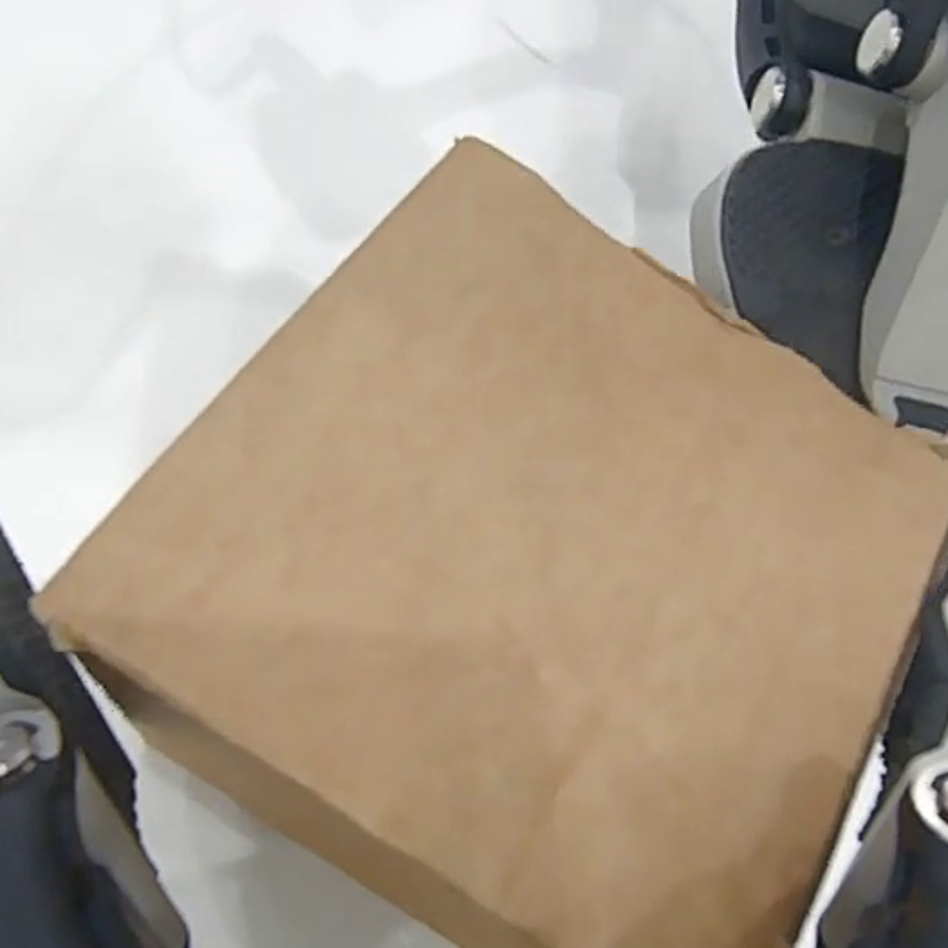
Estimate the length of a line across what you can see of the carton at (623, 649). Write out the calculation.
Physical span: about 8.1 cm
Opposite edges: (230, 384), (846, 799)
Span in the image = sqrt((846 - 230)^2 + (799 - 384)^2) = 743 px
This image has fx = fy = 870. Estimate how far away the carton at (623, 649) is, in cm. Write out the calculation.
Distance from the camera = focal length * physical span / span in the image = 870 * 8.1 / 743 = 9.5 cm
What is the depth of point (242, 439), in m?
0.094
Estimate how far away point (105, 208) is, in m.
0.187
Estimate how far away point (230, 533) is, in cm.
8.8
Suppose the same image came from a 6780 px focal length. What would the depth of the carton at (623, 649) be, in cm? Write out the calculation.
Distance from the camera = focal length * physical span / span in the image = 6780 * 8.1 / 743 = 73.9 cm
